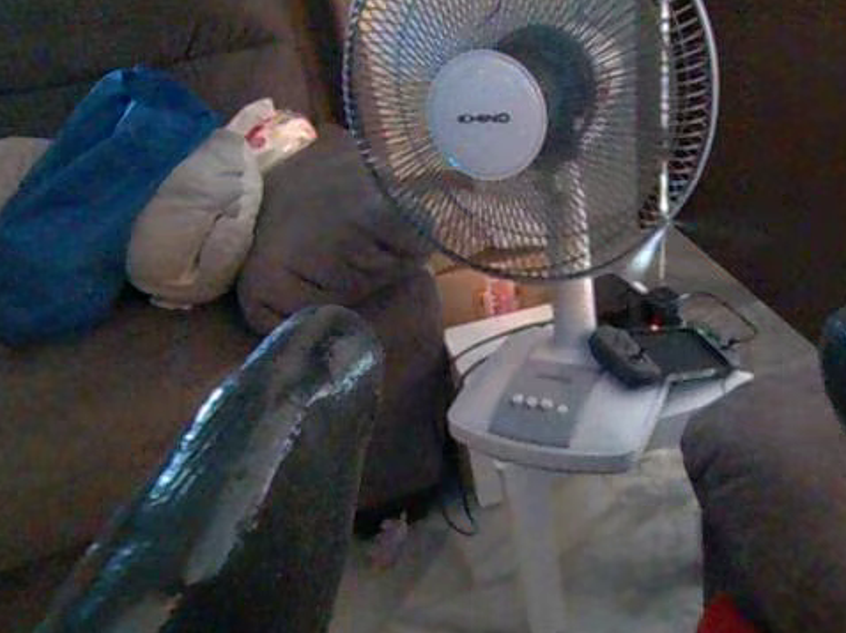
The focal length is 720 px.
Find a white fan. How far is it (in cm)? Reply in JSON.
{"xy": [528, 105], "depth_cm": 56.1}
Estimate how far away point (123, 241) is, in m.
0.937
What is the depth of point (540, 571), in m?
0.913
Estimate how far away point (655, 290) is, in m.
0.995
